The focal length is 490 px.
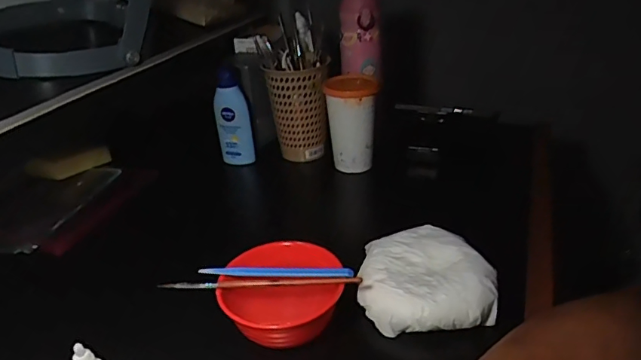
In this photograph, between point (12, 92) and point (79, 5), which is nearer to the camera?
point (12, 92)

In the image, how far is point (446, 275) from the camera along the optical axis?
450mm

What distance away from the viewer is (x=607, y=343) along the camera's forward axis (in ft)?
1.09

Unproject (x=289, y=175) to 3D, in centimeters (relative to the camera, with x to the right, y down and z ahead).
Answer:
(-4.8, -0.6, 77.1)

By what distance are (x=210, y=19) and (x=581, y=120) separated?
659 mm

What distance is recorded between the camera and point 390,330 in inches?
16.87

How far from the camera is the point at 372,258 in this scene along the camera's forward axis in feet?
1.56

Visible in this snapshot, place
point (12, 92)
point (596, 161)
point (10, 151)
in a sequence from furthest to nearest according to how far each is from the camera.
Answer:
1. point (596, 161)
2. point (10, 151)
3. point (12, 92)

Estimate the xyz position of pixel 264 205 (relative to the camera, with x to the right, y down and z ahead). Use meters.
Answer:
(-0.093, 0.043, 0.813)

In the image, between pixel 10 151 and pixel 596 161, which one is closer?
pixel 10 151

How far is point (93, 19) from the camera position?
68.9 centimetres

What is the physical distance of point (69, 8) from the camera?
0.67 metres

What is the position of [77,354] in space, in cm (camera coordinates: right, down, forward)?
(-17.5, 12.6, 35.5)

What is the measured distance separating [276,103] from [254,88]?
0.09 meters

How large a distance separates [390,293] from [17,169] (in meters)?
0.53

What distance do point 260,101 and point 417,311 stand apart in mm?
469

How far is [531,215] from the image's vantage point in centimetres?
93.0

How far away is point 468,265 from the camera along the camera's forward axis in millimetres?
445

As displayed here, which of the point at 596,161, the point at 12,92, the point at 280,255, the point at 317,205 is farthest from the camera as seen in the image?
the point at 596,161

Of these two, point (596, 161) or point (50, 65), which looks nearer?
point (50, 65)

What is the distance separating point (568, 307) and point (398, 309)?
13.3 cm

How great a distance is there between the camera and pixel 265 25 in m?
0.74

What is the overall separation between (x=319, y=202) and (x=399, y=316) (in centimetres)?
40.0
